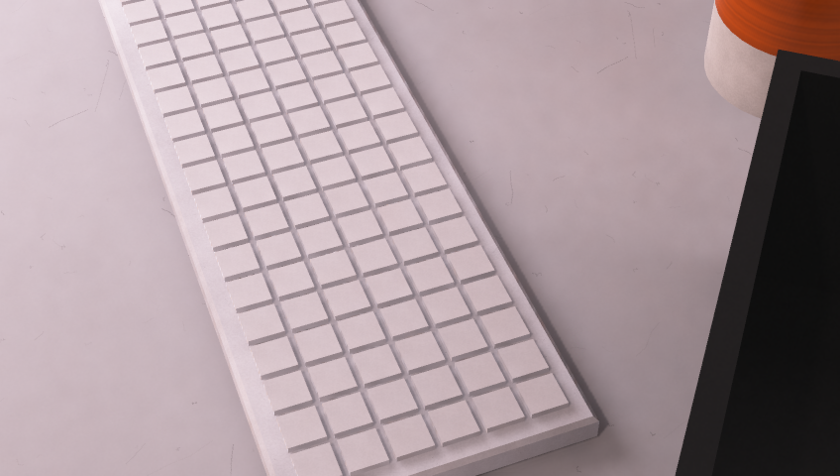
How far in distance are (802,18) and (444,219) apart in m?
0.192

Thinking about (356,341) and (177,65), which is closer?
(356,341)

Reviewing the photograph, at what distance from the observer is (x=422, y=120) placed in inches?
26.32

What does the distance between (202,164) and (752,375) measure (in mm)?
267

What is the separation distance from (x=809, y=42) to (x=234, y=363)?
0.308m

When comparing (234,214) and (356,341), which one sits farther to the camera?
(234,214)

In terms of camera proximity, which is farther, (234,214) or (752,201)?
(234,214)

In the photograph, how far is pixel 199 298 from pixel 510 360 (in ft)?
0.474

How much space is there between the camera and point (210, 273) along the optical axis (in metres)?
0.601

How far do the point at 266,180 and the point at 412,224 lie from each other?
7.3 centimetres

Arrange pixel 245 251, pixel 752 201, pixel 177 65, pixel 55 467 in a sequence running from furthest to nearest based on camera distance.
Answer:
1. pixel 177 65
2. pixel 245 251
3. pixel 55 467
4. pixel 752 201

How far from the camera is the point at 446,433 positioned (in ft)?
1.767

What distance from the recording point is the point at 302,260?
60.6 cm

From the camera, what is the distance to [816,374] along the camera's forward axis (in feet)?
1.886

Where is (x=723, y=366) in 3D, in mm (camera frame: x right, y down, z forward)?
(95, 40, 431)

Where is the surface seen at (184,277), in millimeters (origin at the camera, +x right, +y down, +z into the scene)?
(-106, 18, 619)

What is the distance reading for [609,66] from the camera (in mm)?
717

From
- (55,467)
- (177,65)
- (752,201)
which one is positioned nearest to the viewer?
(752,201)

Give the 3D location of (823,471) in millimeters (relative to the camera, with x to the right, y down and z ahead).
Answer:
(159, 92, 542)

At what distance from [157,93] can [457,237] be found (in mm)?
176

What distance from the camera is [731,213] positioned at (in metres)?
0.643

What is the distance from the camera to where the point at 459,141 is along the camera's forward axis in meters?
0.679

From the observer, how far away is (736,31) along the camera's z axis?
669 mm
